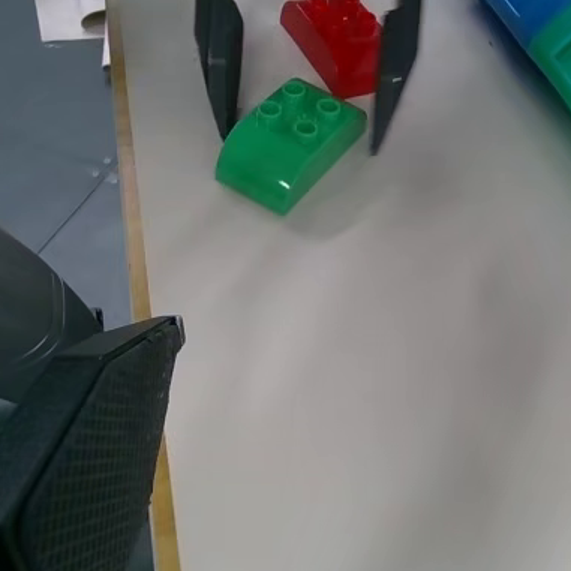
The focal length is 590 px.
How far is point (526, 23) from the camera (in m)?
0.25
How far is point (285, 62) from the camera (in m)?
0.27
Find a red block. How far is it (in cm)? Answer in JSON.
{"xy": [336, 33], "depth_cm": 25.2}
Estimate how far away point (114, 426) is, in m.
0.07
